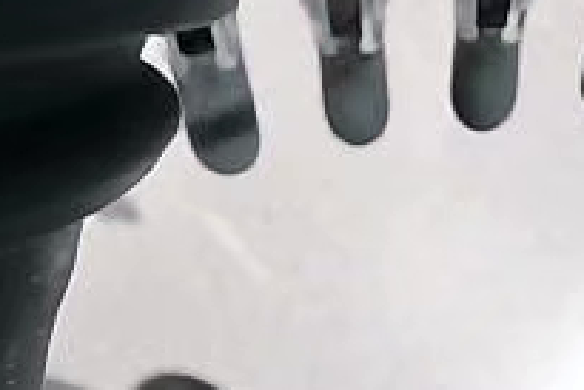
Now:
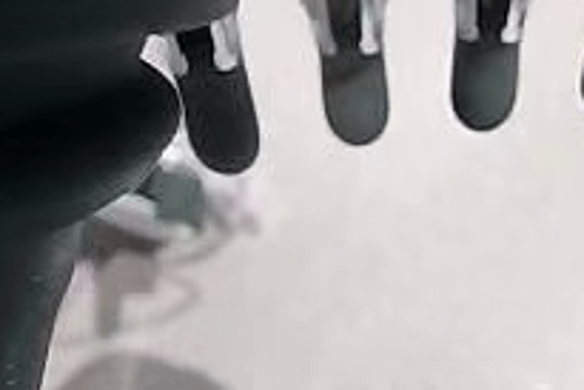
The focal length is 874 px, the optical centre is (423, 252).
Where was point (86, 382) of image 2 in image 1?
out of view
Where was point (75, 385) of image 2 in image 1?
out of view
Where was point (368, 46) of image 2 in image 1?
on the gripper
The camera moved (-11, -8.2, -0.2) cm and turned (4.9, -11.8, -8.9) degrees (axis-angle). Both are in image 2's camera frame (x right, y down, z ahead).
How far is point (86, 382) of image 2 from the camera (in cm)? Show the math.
Same point in image 1: out of view, so can't triangulate
Estimated depth ≈ 72.0 cm
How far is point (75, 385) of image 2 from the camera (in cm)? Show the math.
Same point in image 1: out of view, so can't triangulate
Estimated depth ≈ 72.1 cm
